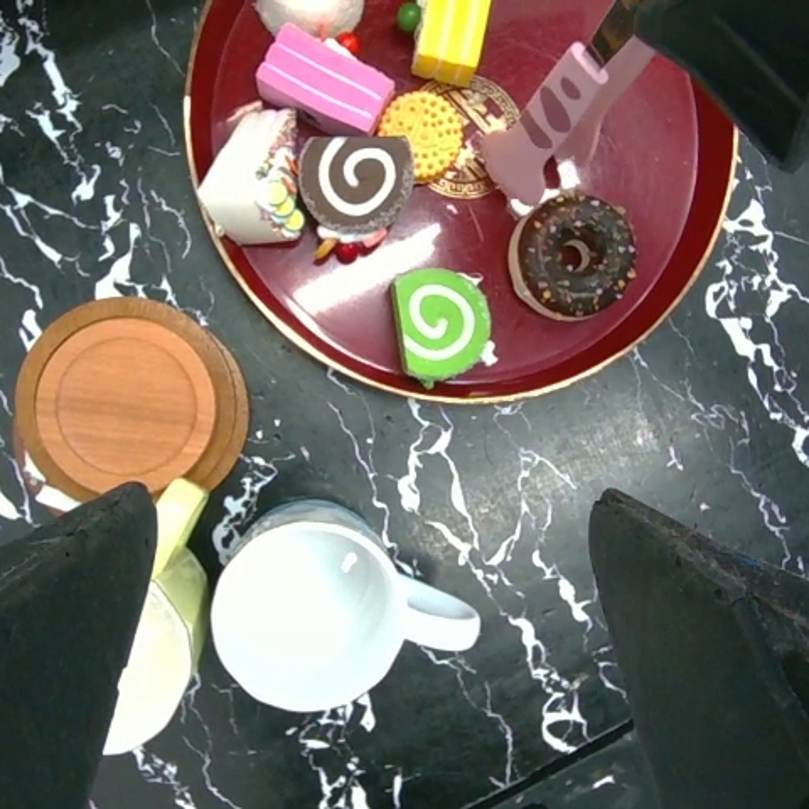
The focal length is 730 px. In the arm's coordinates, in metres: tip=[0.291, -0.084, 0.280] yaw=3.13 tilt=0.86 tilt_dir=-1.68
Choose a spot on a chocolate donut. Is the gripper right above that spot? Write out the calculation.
Chocolate donut: pixel (570, 245)
Where the gripper would land: (323, 432)
Gap right in the image ≈ 0.135 m
Gap up in the image ≈ 0.104 m
Image right, in the arm's axes = (cos(yaw), sin(yaw)) = (cos(3.13), sin(3.13)) = (-1.000, 0.012)
Image up, in the arm's axes = (-sin(yaw), cos(yaw)) = (-0.012, -1.000)
Move = gap right × image right + gap up × image up = 0.135 × (-1.000, 0.012) + 0.104 × (-0.012, -1.000) = (-0.136, -0.102) m
Goal = tip + move = (0.291, -0.084) + (-0.136, -0.102) = (0.155, -0.186) m
Length of the move = √((-0.136)² + (-0.102)²) = 0.170 m
Lined up (within 0.02 m)? 0.170 ≥ 0.02, so no
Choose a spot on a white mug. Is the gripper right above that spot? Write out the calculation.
White mug: pixel (317, 607)
Where the gripper would land: (323, 432)
Gap right in the image ≈ -0.005 m
Gap up in the image ≈ -0.078 m
Image right, in the arm's axes = (cos(yaw), sin(yaw)) = (cos(3.13), sin(3.13)) = (-1.000, 0.012)
Image up, in the arm's axes = (-sin(yaw), cos(yaw)) = (-0.012, -1.000)
Move = gap right × image right + gap up × image up = -0.005 × (-1.000, 0.012) + (-0.078) × (-0.012, -1.000) = (0.006, 0.078) m
Goal = tip + move = (0.291, -0.084) + (0.006, 0.078) = (0.297, -0.006) m
Length of the move = √(0.006² + 0.078²) = 0.078 m
Lined up (within 0.02 m)? 0.078 ≥ 0.02, so no
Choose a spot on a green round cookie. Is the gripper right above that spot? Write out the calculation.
Green round cookie: pixel (440, 304)
Where the gripper would land: (323, 432)
Gap right in the image ≈ 0.059 m
Gap up in the image ≈ 0.069 m
Image right, in the arm's axes = (cos(yaw), sin(yaw)) = (cos(3.13), sin(3.13)) = (-1.000, 0.012)
Image up, in the arm's axes = (-sin(yaw), cos(yaw)) = (-0.012, -1.000)
Move = gap right × image right + gap up × image up = 0.059 × (-1.000, 0.012) + 0.069 × (-0.012, -1.000) = (-0.060, -0.068) m
Goal = tip + move = (0.291, -0.084) + (-0.060, -0.068) = (0.231, -0.152) m
Length of the move = √((-0.060)² + (-0.068)²) = 0.091 m
Lined up (within 0.02 m)? 0.091 ≥ 0.02, so no
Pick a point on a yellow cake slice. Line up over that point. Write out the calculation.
Yellow cake slice: pixel (440, 51)
Where the gripper would land: (323, 432)
Gap right in the image ≈ 0.061 m
Gap up in the image ≈ 0.202 m
Image right, in the arm's axes = (cos(yaw), sin(yaw)) = (cos(3.13), sin(3.13)) = (-1.000, 0.012)
Image up, in the arm's axes = (-sin(yaw), cos(yaw)) = (-0.012, -1.000)
Move = gap right × image right + gap up × image up = 0.061 × (-1.000, 0.012) + 0.202 × (-0.012, -1.000) = (-0.063, -0.201) m
Goal = tip + move = (0.291, -0.084) + (-0.063, -0.201) = (0.228, -0.285) m
Length of the move = √((-0.063)² + (-0.201)²) = 0.211 m
Already lined up (within 0.02 m)? 0.211 ≥ 0.02, so no
